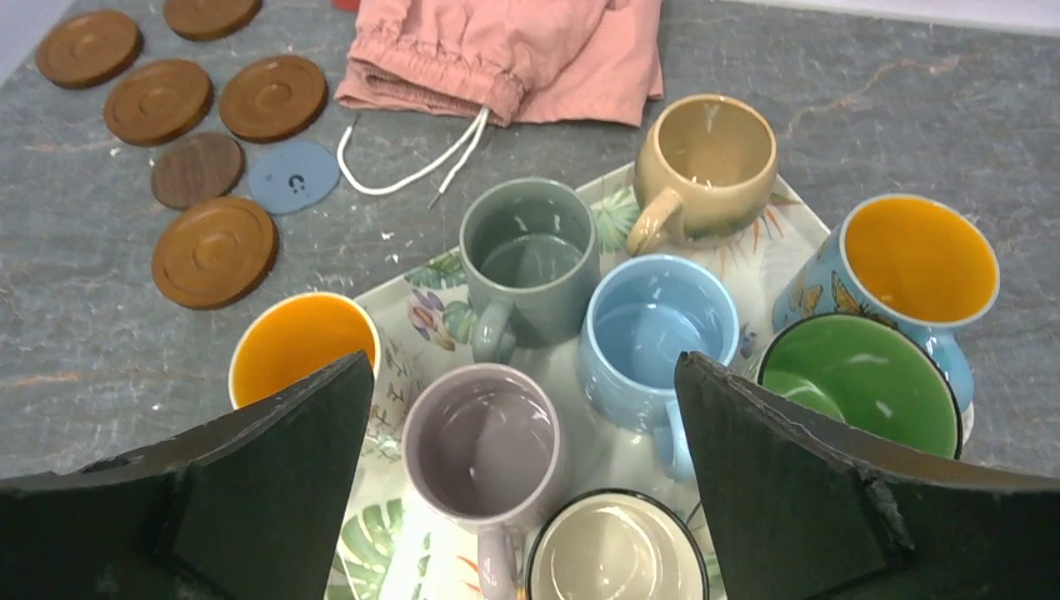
The lilac ceramic mug is at a depth of 383mm.
The real-world width of the blue coaster at (293, 175) is close to 83mm.
The ringed brown coaster at (219, 244) is approximately 107mm in width.
Seen from the camera, the blue coaster at (293, 175) lies at a depth of 507mm.
In this photo, of the leaf-patterned tray and the ringed brown coaster at (219, 244), the more distant one is the ringed brown coaster.
